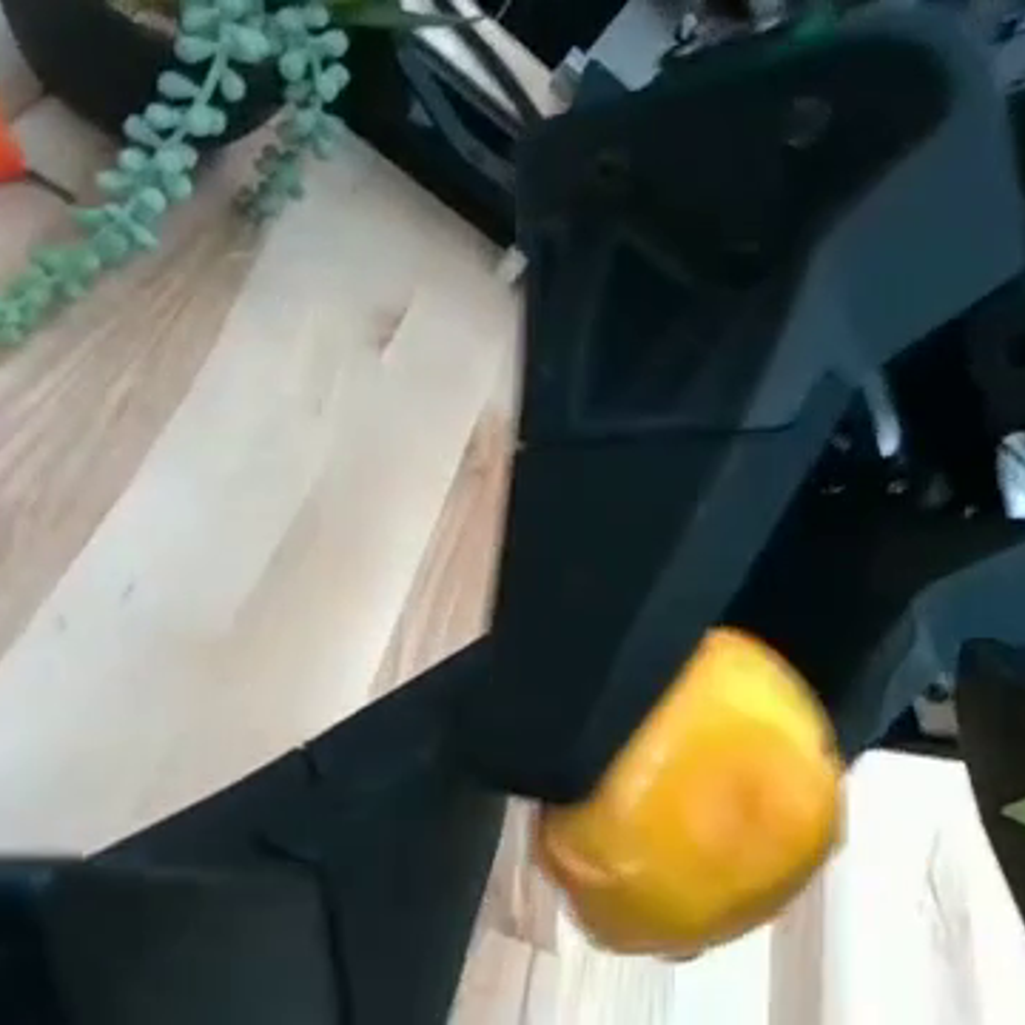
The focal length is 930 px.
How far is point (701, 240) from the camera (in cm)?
10.4
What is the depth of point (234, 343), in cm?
31.1
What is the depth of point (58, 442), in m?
0.255
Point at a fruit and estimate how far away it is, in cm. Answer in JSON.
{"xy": [681, 855], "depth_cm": 7.8}
